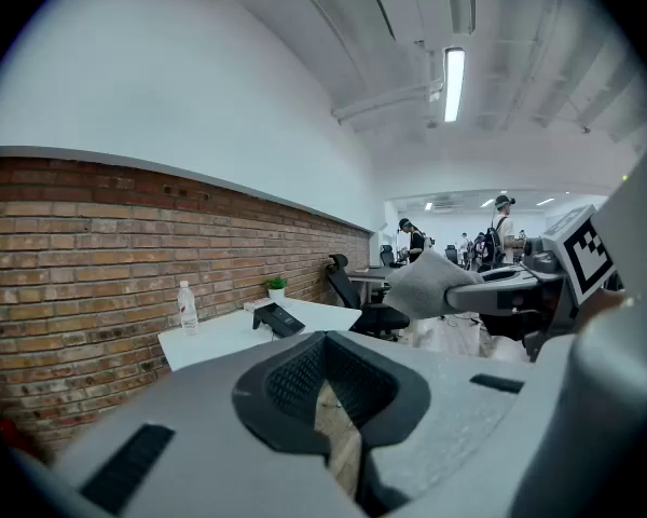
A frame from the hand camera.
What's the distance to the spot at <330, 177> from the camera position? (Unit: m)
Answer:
1.54 m
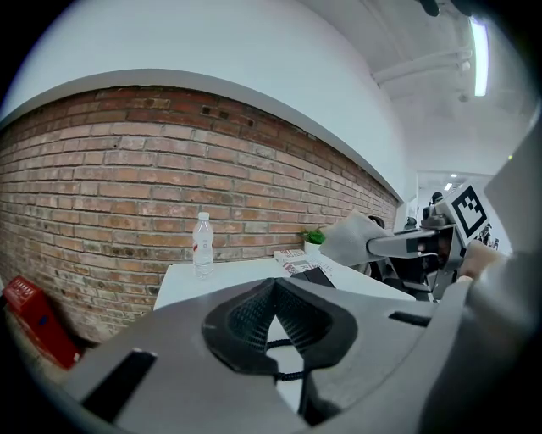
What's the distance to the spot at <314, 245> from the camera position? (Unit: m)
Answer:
0.65 m
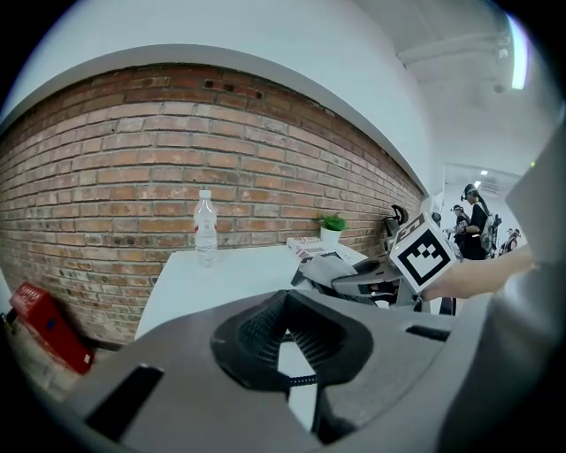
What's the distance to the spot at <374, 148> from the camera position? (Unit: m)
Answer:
0.78 m
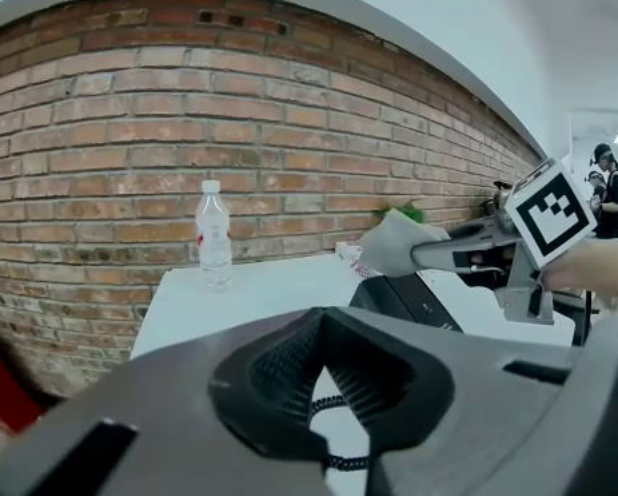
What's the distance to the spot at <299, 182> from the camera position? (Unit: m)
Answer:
0.51 m
